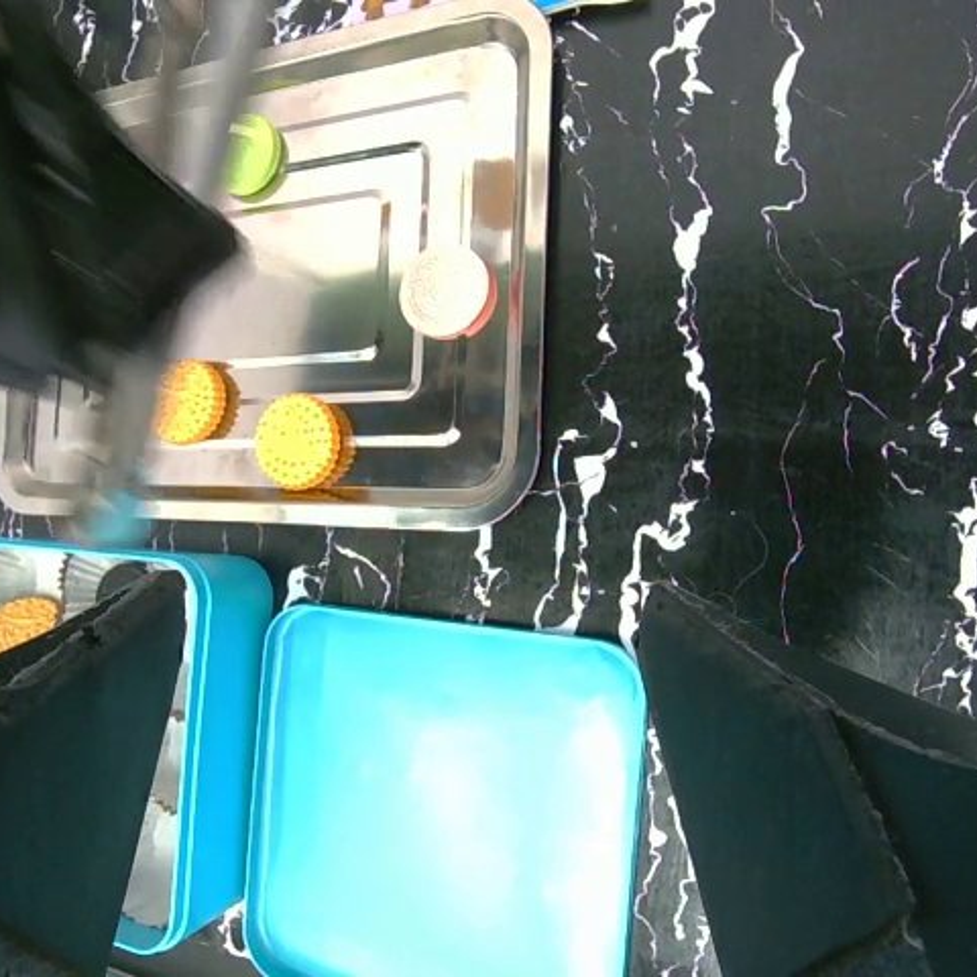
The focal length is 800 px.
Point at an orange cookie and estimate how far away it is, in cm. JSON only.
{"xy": [194, 391], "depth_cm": 43.0}
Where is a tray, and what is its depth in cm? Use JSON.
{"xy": [412, 117], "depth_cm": 40.3}
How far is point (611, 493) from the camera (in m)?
0.35
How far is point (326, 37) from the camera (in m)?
0.42
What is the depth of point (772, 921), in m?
0.09
